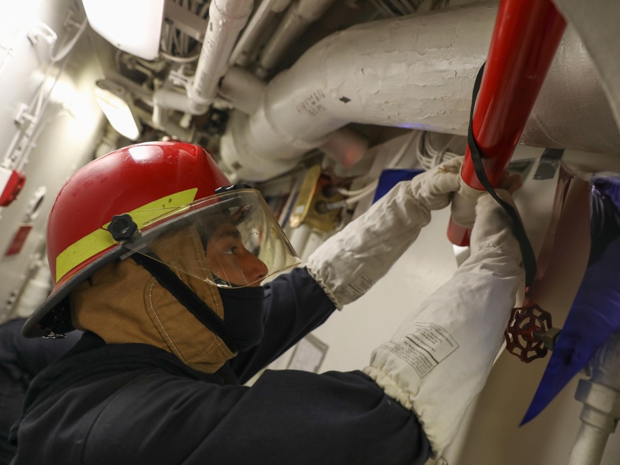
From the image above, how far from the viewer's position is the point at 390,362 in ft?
1.93

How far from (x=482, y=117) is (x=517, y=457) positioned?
61 centimetres

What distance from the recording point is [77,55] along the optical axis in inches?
70.0

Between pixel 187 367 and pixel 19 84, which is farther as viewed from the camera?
pixel 19 84

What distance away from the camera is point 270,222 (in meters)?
0.95

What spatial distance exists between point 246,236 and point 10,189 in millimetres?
1114

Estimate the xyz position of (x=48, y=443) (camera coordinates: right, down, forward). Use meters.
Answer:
(-0.41, 0.33, 0.61)

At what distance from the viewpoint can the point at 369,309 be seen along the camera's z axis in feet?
4.43

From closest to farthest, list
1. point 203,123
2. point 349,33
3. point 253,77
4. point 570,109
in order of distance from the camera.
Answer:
1. point 570,109
2. point 349,33
3. point 253,77
4. point 203,123

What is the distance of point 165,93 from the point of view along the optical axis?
6.51ft

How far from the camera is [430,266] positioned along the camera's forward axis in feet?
3.78

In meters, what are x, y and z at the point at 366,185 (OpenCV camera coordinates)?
(0.26, -0.21, 1.76)

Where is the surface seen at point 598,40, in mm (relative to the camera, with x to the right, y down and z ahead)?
(234, -155, 315)

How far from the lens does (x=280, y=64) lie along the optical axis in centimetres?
174

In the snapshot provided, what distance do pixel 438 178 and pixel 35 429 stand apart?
88 centimetres

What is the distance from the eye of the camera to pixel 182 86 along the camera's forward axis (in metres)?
1.91

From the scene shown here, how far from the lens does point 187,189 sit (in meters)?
0.88

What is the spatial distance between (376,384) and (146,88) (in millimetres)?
2302

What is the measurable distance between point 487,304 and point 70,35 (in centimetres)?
188

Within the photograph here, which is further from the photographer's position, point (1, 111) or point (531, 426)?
point (1, 111)

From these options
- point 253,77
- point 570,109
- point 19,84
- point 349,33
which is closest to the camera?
point 570,109

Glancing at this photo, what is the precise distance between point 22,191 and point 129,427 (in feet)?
5.62

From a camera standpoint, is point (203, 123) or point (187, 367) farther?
point (203, 123)
